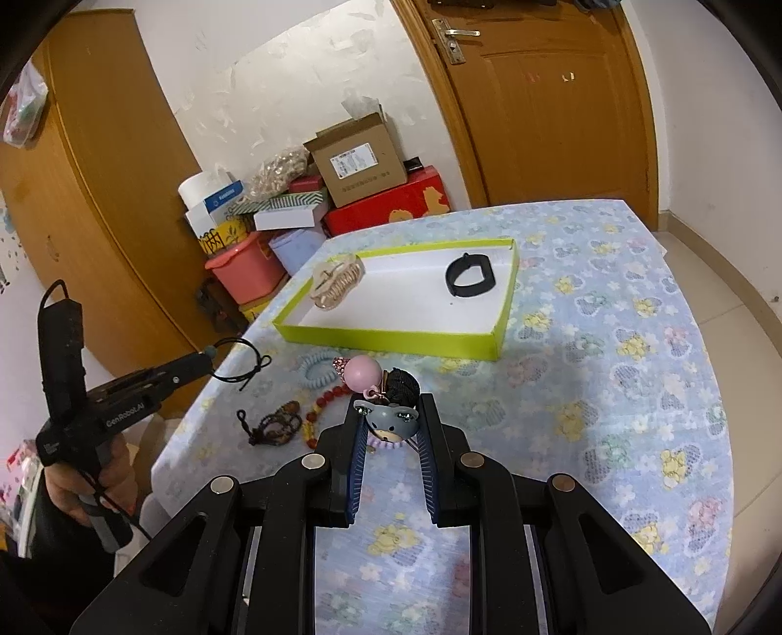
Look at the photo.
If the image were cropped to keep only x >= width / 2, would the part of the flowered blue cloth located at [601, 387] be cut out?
no
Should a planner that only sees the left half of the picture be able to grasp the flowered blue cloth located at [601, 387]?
no
